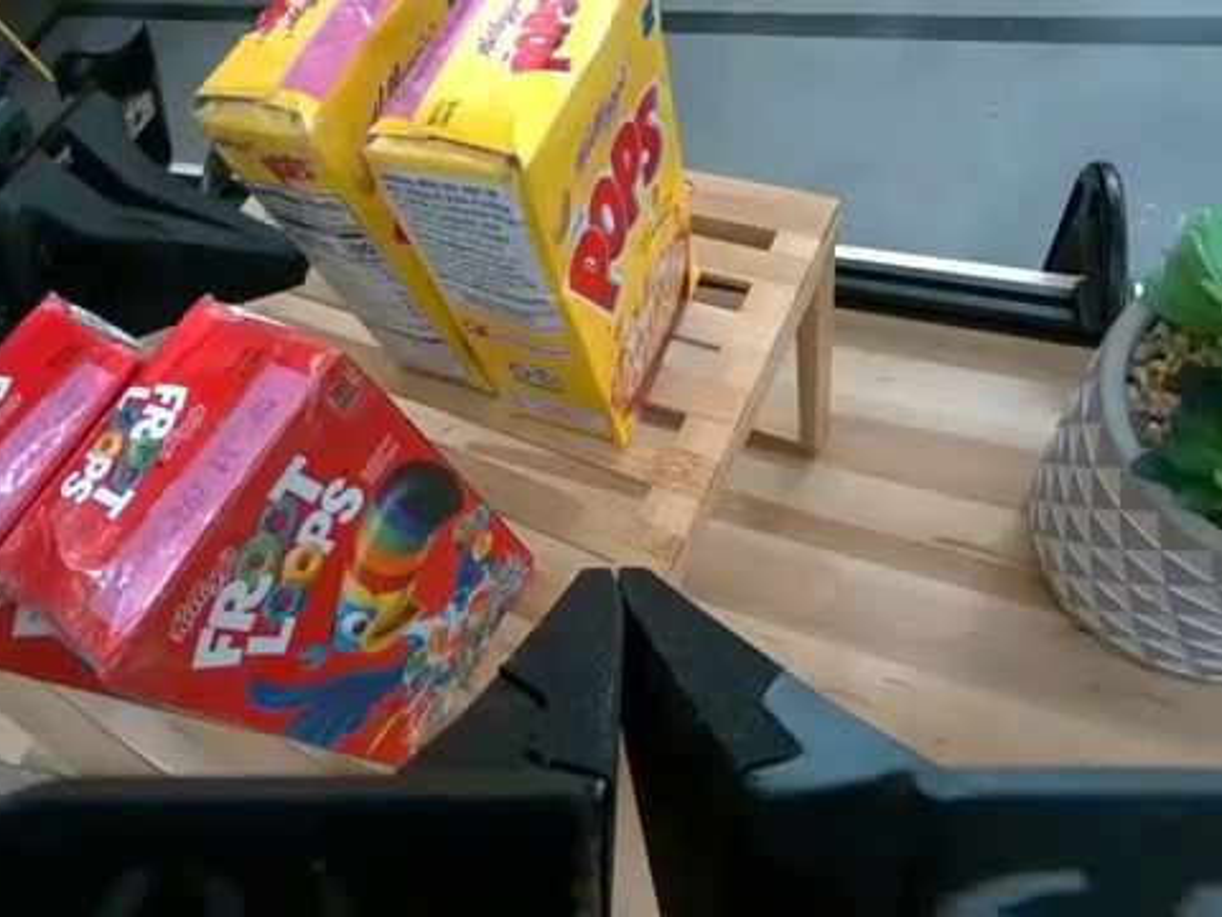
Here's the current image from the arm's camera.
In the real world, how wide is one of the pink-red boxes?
73 millimetres
